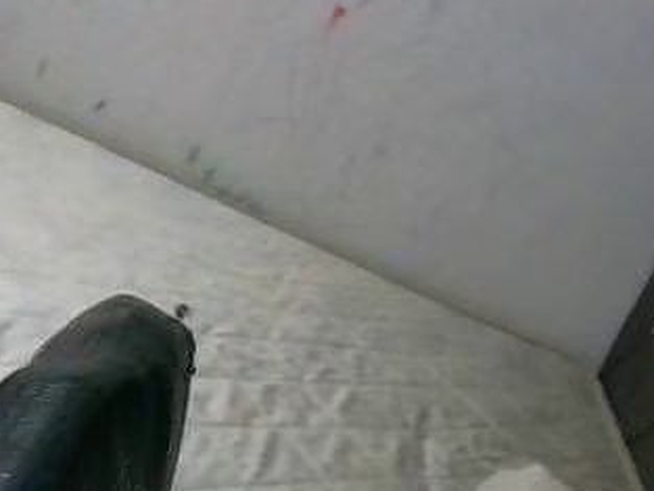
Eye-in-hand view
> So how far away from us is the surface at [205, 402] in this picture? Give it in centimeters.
about 91 centimeters
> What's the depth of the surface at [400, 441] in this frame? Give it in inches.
about 39 inches
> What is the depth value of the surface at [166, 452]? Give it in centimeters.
about 9 centimeters
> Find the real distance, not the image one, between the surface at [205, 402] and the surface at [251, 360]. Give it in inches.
about 5 inches
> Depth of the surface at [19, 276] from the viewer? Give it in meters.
about 1.00 meters
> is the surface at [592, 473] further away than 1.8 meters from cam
nope
